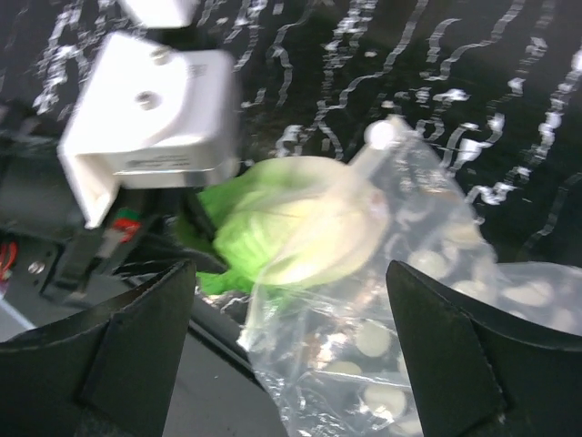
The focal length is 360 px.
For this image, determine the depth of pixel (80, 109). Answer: 4.2 inches
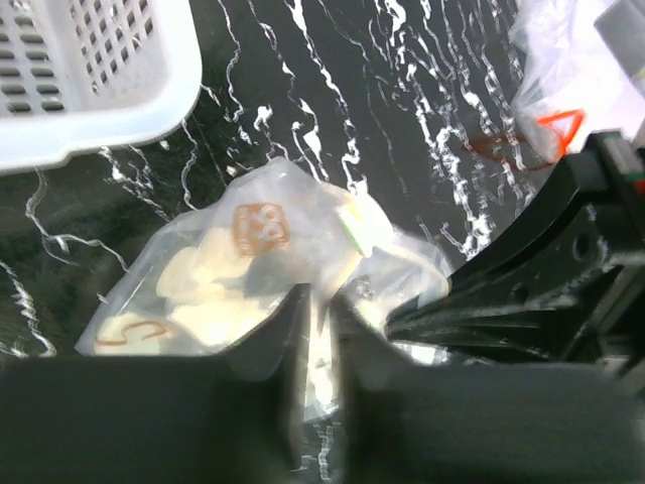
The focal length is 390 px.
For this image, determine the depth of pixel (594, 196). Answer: 5.3 inches
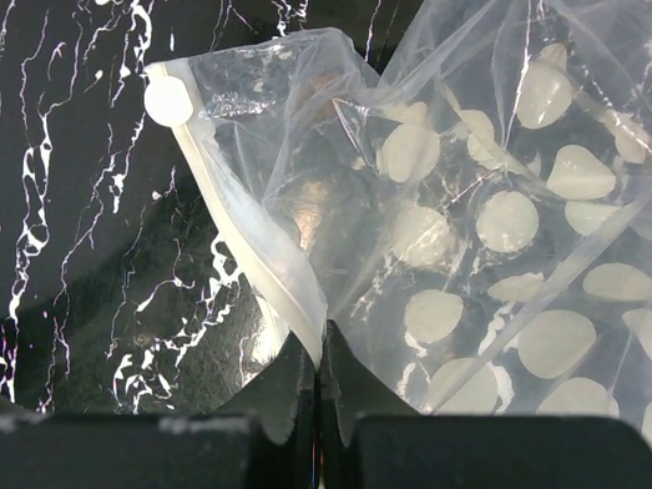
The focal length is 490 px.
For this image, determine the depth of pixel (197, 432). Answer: 1.3 inches
